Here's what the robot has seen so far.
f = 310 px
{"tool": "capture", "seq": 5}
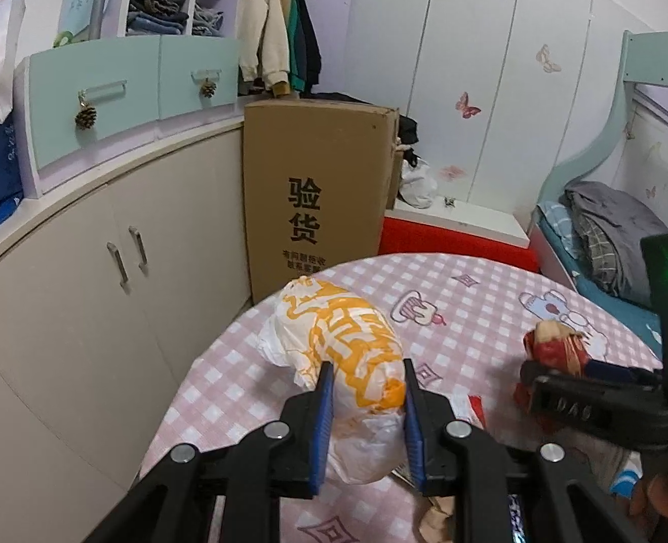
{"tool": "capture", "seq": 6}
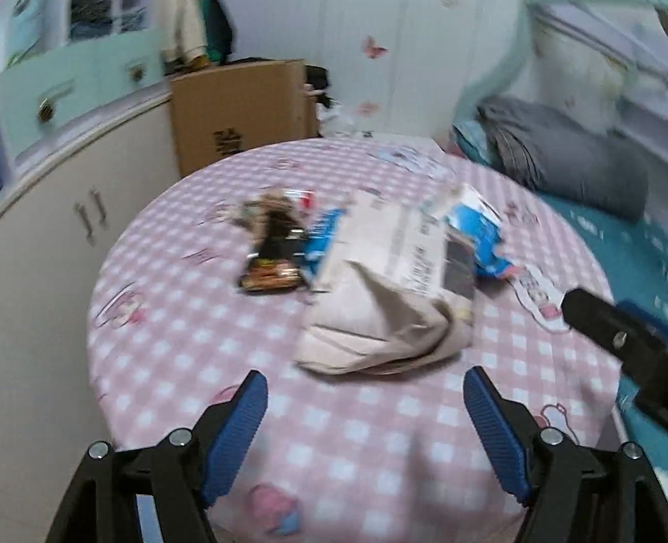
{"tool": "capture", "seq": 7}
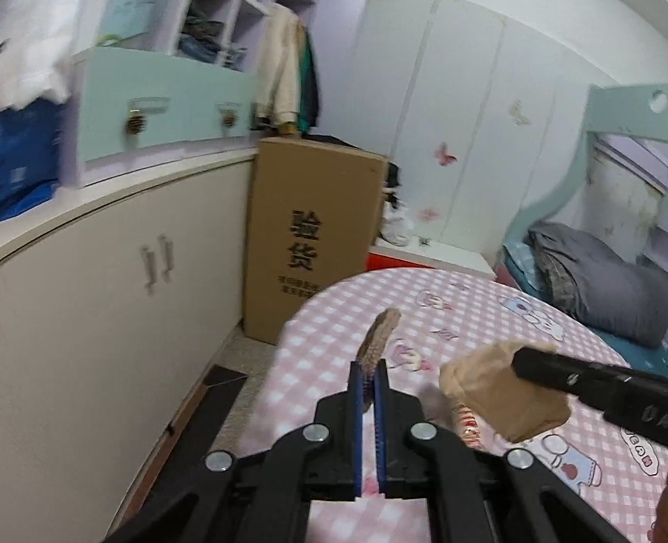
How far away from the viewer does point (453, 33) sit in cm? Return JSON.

{"value_cm": 124.2}

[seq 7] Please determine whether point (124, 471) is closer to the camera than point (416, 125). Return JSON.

{"value": true}

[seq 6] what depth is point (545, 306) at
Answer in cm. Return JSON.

{"value_cm": 22.7}

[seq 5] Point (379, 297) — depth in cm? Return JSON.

{"value_cm": 31.6}

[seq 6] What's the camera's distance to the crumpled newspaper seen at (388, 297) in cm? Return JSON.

{"value_cm": 18.3}

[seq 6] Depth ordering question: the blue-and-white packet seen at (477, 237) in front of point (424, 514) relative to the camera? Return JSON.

{"value": false}

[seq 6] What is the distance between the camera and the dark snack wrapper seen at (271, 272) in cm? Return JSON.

{"value_cm": 23.5}

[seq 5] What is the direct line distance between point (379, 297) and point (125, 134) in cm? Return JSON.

{"value_cm": 71.0}

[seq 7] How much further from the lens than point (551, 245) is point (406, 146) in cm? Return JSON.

{"value_cm": 25.6}

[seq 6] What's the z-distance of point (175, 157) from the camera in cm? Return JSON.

{"value_cm": 105.2}

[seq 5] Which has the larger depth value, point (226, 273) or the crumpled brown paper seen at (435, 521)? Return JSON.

{"value": "point (226, 273)"}

